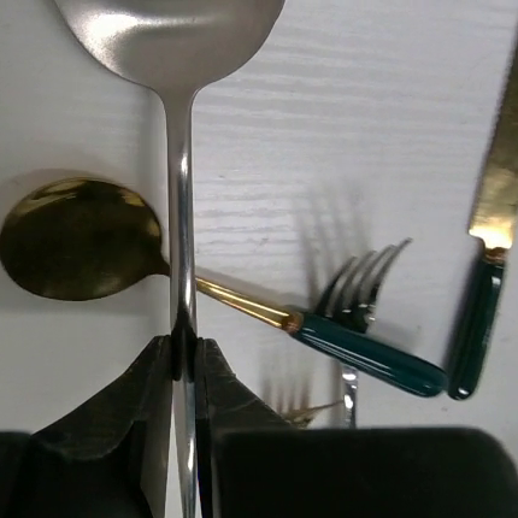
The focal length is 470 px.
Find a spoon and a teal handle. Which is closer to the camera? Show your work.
Spoon: pixel (171, 47), depth ≈ 10.7 cm
Teal handle: pixel (383, 361), depth ≈ 18.2 cm
Compare the depths: 10.7 < 18.2
Closer to the camera: spoon
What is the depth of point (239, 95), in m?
0.122
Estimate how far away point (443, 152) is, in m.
0.149
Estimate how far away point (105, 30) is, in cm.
10.3
